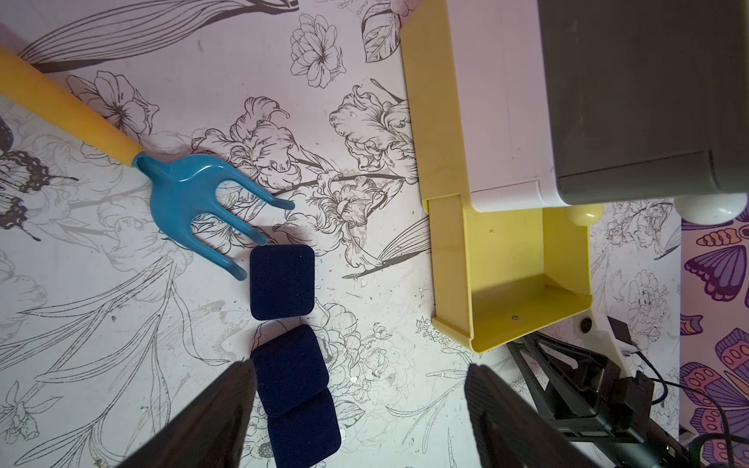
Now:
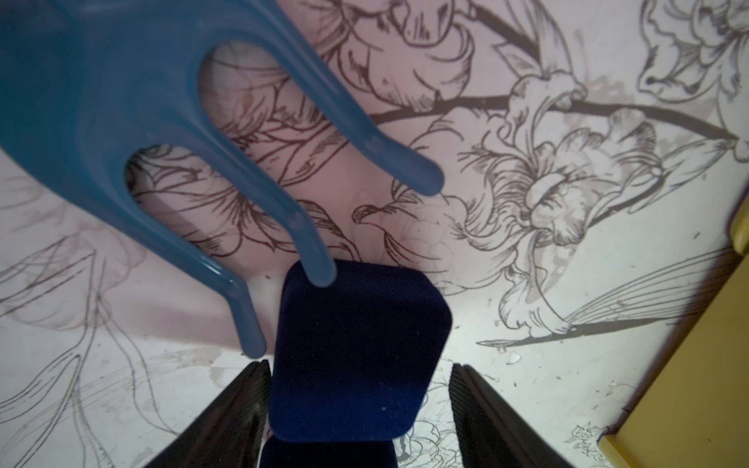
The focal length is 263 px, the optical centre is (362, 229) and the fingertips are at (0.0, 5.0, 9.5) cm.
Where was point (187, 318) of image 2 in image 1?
[210, 287]
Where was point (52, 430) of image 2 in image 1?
[139, 367]
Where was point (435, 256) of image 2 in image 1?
[309, 239]
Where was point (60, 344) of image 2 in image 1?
[152, 310]
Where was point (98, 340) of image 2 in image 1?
[169, 304]
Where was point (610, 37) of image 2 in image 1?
[342, 158]
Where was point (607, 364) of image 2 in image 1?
[410, 279]
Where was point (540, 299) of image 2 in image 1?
[362, 251]
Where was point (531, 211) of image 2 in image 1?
[341, 215]
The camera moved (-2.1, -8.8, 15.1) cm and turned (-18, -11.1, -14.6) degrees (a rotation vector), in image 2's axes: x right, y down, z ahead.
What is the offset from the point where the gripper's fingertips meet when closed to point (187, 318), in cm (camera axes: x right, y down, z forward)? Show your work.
In image 1: (210, 287)
Lens distortion: small
With the camera's turn undone = (210, 287) rotated by (18, 11.1, 14.6) degrees = (273, 172)
Parallax in y = 172 − 318 = -146 px
Pixels from centre = 172 − 229 = -57 px
Depth = (focal length × move down − pixels from centre × move ahead) / parallax = (263 × (-8.8) − (-57) × 15.1) / (-146) = (-2314.4 − (-860.7)) / (-146) = -1453.7 / (-146) = 10.0 cm
Right of the camera ≈ -6.6 cm
Down from the camera ≈ 3.2 cm
Offset = (right, down, depth) − fingertips = (-6.6, 3.2, 10.0) − (0.0, 5.0, 9.5) = (-6.6, -1.8, 0.5) cm
If I closed now, would that point be between the fingertips? no
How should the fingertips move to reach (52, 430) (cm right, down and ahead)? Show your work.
In image 1: (139, 367)
Lens distortion: small
With the camera's turn undone = (139, 367) rotated by (18, 11.1, 14.6) degrees = (214, 222)
Parallax in y = 222 − 430 = -208 px
Pixels from centre = 222 − 229 = -7 px
Depth = (focal length × move down − pixels from centre × move ahead) / parallax = (263 × (-8.8) − (-7) × 15.1) / (-208) = (-2314.4 − (-105.7)) / (-208) = -2208.7 / (-208) = 10.6 cm
Right of the camera ≈ -12.5 cm
Down from the camera ≈ 7.7 cm
Offset = (right, down, depth) − fingertips = (-12.5, 7.7, 10.6) − (0.0, 5.0, 9.5) = (-12.5, 2.7, 1.1) cm
If I closed now, would that point be between the fingertips? no
